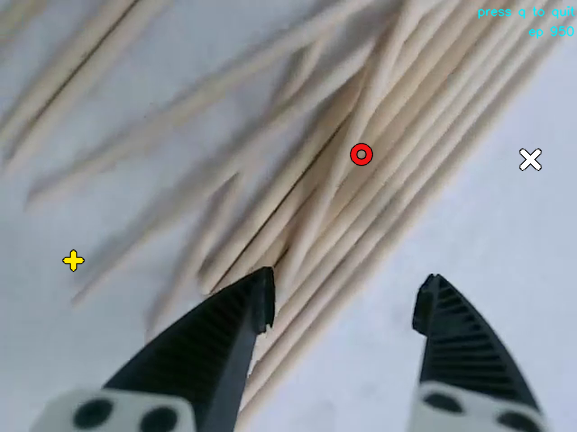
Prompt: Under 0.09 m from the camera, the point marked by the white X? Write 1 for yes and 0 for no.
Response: 0

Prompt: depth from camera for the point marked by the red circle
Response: 0.145 m.

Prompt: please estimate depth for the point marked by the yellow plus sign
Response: 0.150 m.

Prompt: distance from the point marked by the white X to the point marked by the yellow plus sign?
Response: 0.171 m.

